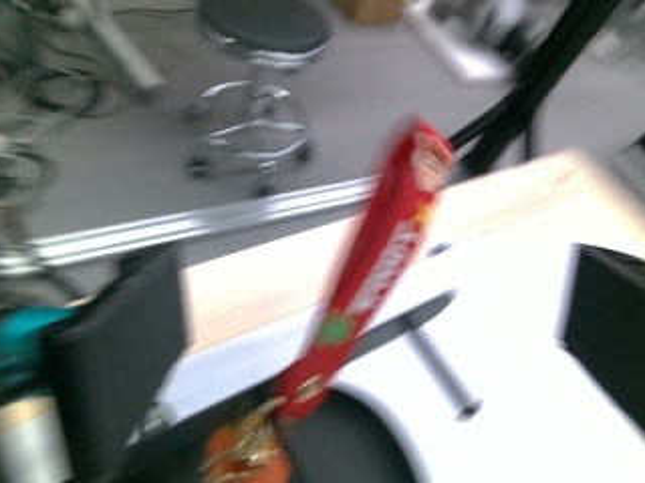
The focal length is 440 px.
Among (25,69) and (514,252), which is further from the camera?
(25,69)

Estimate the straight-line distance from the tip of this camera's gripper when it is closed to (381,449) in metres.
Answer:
0.257

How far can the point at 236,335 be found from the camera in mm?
363

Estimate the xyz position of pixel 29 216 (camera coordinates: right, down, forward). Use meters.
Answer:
(-0.716, -0.062, 1.069)

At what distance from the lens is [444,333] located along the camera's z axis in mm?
412

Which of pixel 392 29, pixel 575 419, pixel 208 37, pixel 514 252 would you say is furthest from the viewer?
pixel 392 29

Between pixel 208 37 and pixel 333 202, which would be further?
pixel 333 202

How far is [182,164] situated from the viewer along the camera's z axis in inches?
51.16

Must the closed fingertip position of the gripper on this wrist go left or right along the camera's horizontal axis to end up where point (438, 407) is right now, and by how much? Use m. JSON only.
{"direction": "right", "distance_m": 0.085}

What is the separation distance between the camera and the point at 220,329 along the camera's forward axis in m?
0.363

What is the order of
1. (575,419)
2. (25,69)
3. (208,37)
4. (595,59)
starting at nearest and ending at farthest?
1. (575,419)
2. (208,37)
3. (25,69)
4. (595,59)

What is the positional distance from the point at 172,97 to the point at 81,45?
0.359m

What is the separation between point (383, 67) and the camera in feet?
6.482

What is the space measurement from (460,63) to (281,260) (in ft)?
6.648

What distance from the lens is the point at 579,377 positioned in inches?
16.69

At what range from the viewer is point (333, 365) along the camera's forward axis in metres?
0.157

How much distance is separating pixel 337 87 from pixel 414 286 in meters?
1.490

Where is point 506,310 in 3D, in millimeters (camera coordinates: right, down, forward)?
(192, 72, 450)

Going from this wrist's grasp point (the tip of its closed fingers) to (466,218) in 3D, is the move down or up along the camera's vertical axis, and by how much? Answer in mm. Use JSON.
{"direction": "up", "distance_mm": 35}

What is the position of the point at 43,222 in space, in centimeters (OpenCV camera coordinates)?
(-68.2, -4.7, 107.0)

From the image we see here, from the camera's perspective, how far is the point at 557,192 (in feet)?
2.023

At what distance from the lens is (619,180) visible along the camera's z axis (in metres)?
1.918

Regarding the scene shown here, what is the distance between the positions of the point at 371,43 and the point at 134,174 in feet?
4.539

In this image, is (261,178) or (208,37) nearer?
(208,37)

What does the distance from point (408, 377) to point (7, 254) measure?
39.14 inches

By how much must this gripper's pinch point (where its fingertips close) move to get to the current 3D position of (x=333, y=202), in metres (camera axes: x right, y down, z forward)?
(0.024, -0.130, 1.262)

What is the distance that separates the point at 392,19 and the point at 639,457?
224.8 centimetres
